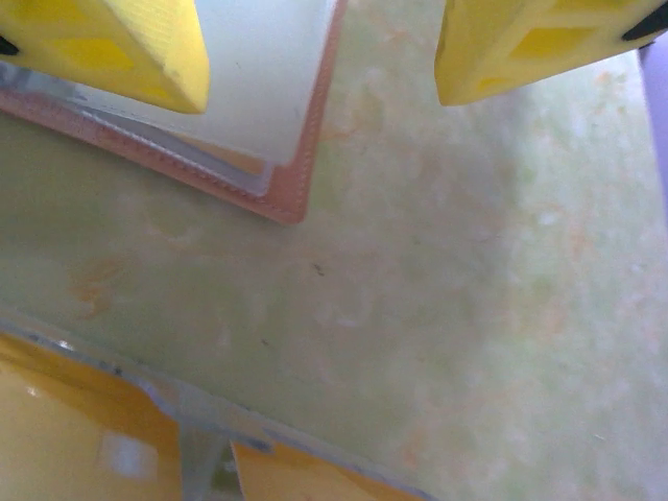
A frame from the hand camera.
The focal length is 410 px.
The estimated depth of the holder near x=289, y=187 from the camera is 13 cm.
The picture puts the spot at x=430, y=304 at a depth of 17 cm.
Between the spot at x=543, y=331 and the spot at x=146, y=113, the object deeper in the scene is the spot at x=543, y=331.
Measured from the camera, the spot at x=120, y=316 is 10 cm away.
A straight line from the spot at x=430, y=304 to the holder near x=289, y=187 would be 8 cm long.
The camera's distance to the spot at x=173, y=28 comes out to 7 cm.
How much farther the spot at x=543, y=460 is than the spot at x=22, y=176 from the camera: 12 cm.
